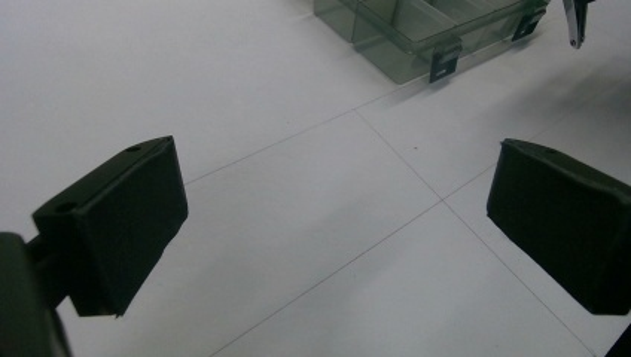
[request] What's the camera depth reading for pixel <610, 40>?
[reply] The depth is 33.0 cm.
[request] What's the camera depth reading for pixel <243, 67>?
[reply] The depth is 26.2 cm.
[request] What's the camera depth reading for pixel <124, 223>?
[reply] The depth is 6.8 cm.
